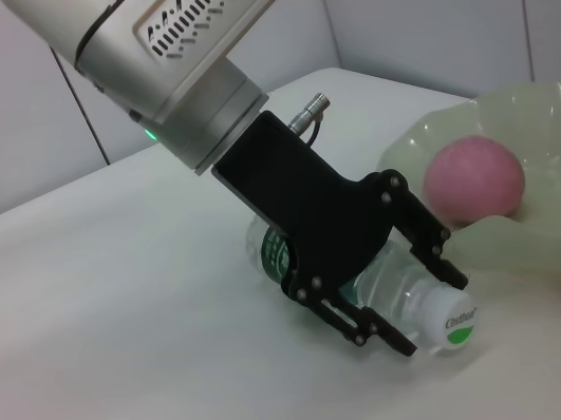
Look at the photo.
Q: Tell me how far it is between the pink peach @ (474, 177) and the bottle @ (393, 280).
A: 11.4 centimeters
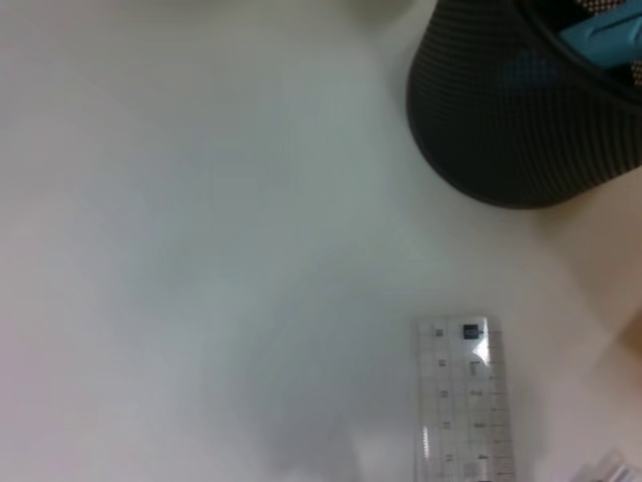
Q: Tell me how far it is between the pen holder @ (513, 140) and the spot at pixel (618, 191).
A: 7.9 centimeters
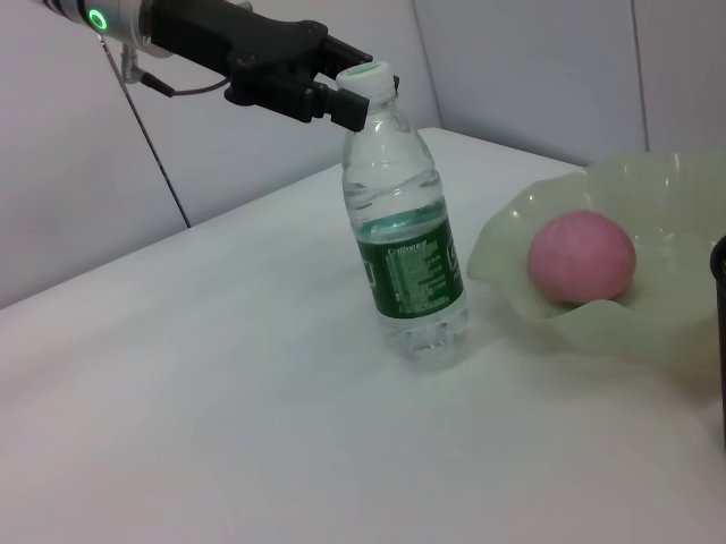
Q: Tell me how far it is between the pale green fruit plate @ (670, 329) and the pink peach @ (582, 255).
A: 9.5 centimeters
